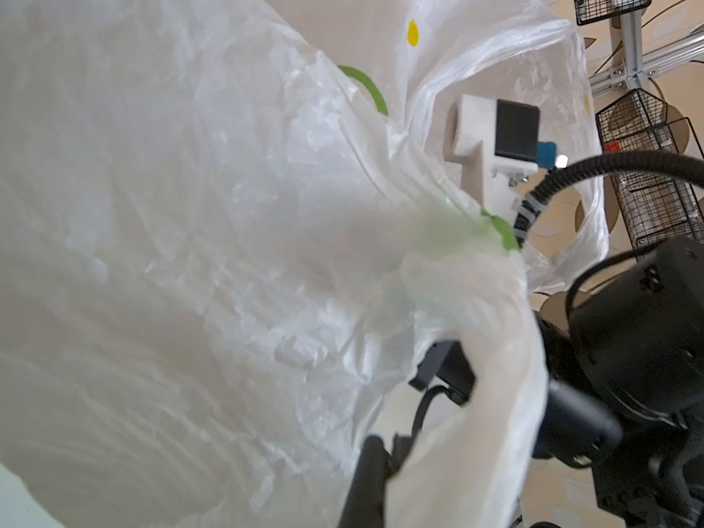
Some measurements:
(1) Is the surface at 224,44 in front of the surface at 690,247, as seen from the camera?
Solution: yes
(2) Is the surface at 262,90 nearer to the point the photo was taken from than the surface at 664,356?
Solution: yes
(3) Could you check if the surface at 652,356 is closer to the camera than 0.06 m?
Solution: no
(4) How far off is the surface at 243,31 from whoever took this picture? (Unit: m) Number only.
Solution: 0.09
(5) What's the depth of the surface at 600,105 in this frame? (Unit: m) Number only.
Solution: 0.83
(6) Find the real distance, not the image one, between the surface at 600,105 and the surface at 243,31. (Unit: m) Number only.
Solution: 0.97
